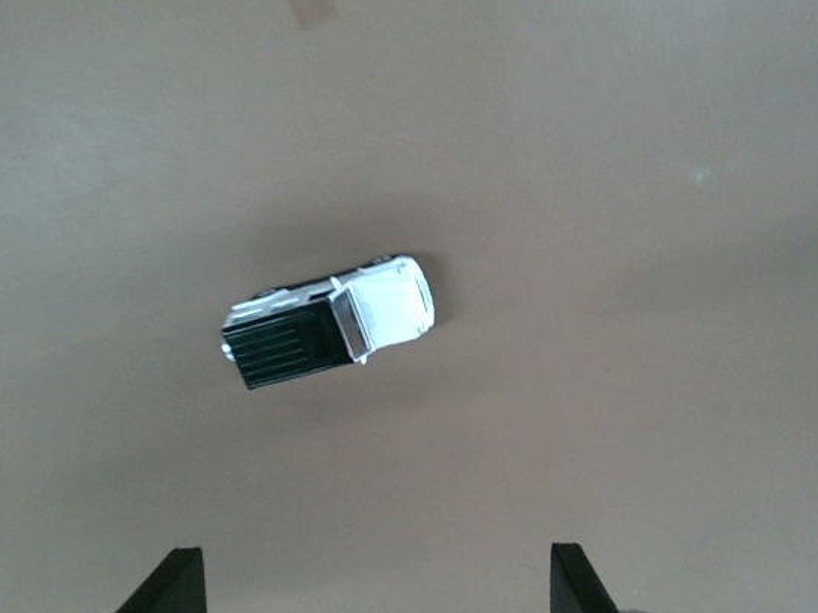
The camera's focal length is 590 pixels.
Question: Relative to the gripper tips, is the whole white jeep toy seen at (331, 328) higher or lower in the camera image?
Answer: higher

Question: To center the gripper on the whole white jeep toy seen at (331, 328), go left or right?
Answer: left

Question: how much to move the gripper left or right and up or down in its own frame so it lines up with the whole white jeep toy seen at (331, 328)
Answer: left: 4.1 cm, up: 5.1 cm

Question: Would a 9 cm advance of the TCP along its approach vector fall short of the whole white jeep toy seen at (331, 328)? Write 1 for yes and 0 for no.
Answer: 1

